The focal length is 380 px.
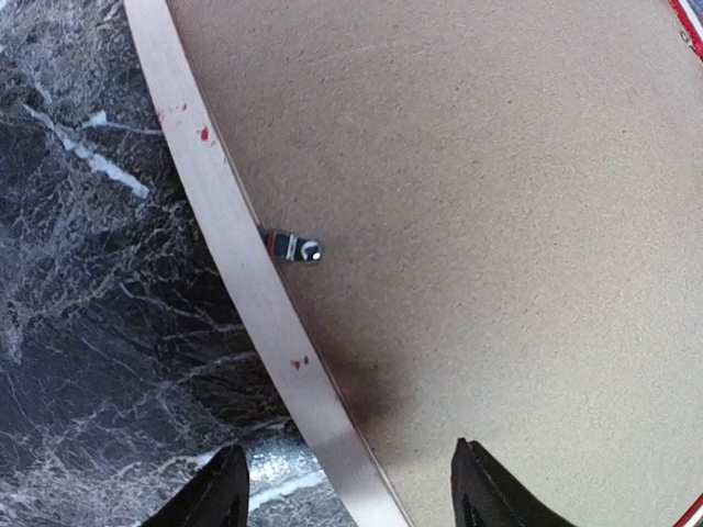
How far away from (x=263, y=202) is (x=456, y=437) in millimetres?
112

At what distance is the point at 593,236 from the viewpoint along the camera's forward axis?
0.442 feet

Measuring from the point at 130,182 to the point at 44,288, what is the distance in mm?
56

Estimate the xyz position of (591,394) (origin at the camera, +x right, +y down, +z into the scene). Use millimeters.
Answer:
(110, 57, 134)

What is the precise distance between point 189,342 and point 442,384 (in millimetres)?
92

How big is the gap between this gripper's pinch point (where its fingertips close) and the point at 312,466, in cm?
4.3

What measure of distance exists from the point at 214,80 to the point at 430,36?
0.087 m

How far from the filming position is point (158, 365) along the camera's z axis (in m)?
0.122

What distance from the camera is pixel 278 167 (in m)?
0.126

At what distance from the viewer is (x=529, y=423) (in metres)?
0.132

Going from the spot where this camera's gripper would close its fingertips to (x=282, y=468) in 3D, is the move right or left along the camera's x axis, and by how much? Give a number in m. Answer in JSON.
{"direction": "left", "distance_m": 0.024}

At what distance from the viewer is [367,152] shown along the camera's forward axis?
0.128 metres

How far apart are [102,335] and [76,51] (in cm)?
12.4

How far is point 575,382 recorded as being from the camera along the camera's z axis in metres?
0.134

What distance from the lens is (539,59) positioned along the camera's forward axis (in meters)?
0.134

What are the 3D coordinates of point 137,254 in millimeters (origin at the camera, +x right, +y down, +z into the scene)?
(-73, -4, 122)

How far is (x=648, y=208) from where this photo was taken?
0.138 meters

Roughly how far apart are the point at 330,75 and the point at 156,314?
4.23 inches

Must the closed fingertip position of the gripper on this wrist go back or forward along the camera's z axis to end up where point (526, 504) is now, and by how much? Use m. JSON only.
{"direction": "back", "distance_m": 0.036}

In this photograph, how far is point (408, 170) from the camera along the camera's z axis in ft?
0.423

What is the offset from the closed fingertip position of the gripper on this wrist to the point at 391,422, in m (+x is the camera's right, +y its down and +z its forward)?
(0.016, 0.003, 0.035)

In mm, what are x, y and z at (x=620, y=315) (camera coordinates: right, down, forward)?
(125, 23, 136)
